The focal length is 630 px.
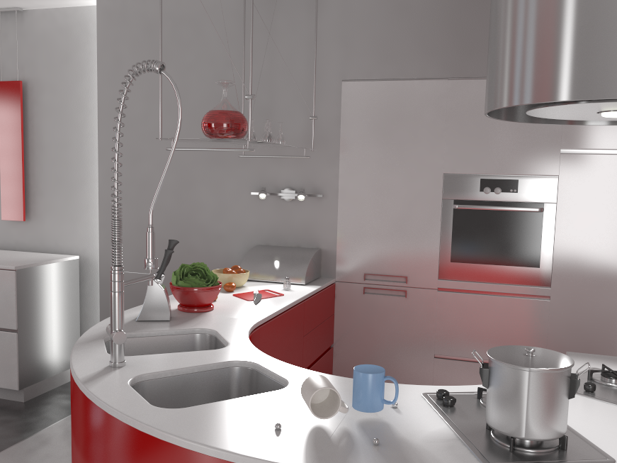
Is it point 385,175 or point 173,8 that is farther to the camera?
point 173,8

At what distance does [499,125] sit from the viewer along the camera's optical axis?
11.1 ft

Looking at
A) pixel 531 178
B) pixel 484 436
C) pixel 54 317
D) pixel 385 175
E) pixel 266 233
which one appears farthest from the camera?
pixel 54 317

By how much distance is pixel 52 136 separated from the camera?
4516 millimetres

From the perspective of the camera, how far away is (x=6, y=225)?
470cm

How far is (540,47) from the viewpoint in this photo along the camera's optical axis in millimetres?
1378

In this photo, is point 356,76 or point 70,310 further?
point 70,310

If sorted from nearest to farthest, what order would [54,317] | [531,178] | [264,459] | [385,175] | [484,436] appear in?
[264,459] → [484,436] → [531,178] → [385,175] → [54,317]

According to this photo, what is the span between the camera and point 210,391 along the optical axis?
1981mm

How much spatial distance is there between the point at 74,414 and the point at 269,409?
0.67 m

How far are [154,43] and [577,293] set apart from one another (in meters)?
2.91

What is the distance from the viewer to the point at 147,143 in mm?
4052

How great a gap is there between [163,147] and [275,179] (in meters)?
0.79

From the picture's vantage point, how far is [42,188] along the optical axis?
4.58 meters

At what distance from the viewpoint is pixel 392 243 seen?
3.62 m

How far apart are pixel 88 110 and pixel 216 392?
9.95 ft

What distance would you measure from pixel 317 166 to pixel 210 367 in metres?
1.95

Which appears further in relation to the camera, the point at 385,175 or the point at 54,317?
the point at 54,317

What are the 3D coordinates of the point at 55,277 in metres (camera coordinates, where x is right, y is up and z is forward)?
(-1.70, -0.31, 4.22)

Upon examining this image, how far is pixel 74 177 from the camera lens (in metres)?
4.49

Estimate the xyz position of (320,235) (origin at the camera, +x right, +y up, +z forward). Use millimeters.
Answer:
(72, -26, 3745)

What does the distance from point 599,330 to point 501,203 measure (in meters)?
0.84

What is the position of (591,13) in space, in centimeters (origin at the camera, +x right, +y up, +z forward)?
(58, 44, 130)
